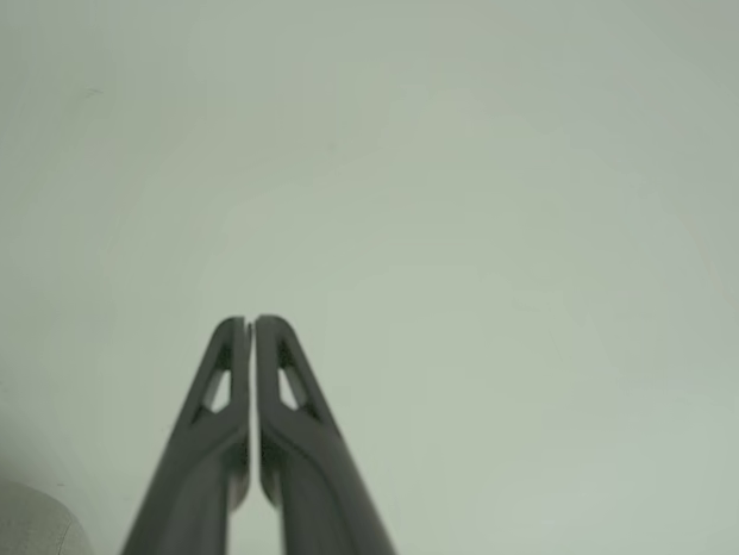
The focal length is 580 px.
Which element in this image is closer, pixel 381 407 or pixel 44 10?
pixel 44 10

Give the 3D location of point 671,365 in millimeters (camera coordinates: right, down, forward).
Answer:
(378, 112, 832)

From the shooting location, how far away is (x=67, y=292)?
0.614 meters

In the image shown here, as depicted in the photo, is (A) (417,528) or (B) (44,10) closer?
(B) (44,10)

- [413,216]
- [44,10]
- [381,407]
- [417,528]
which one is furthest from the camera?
[417,528]

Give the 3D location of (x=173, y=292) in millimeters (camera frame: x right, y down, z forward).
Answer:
(-224, 16, 641)

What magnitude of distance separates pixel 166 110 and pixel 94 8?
109mm

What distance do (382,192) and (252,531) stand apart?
1.698 feet

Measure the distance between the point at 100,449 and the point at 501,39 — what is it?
0.690 m

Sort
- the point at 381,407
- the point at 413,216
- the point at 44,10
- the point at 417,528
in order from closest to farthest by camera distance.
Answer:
1. the point at 44,10
2. the point at 413,216
3. the point at 381,407
4. the point at 417,528

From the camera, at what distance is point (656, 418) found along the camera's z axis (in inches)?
34.67

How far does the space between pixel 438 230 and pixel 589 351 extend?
27.7 centimetres

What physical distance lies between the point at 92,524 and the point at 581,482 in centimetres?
73.8

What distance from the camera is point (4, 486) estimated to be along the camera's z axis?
60.6 centimetres

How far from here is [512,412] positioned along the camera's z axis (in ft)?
2.741

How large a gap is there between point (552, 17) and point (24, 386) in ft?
2.353

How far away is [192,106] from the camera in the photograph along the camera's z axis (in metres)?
0.543

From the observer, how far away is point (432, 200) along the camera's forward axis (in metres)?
0.649

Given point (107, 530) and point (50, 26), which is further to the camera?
point (107, 530)

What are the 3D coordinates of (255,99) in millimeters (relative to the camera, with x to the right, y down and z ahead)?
(-109, -173, 554)

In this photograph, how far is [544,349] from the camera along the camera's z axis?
786mm

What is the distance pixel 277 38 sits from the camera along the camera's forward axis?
53.2cm

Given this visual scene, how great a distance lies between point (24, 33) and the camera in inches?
18.70
